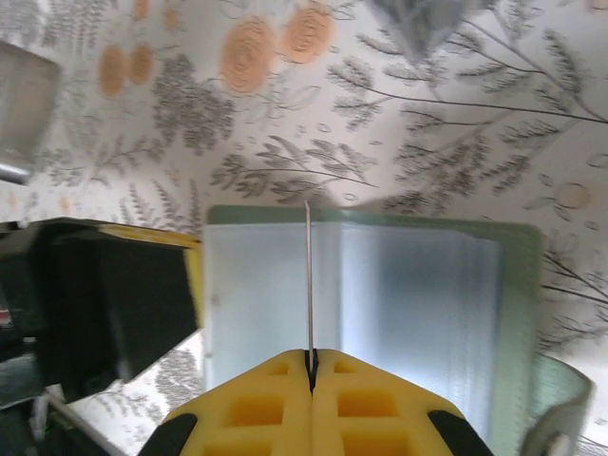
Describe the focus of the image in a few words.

Soft and somewhat blurry

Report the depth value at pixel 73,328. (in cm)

13.2 centimetres or so.

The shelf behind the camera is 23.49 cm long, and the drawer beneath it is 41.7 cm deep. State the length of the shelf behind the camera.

23.49 cm

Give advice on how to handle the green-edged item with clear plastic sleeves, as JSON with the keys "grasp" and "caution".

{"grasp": "pinch the green border gently", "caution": "avoid creasing or tearing the clear plastic sleeves"}

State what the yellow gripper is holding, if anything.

A thin, needle-like metal rod

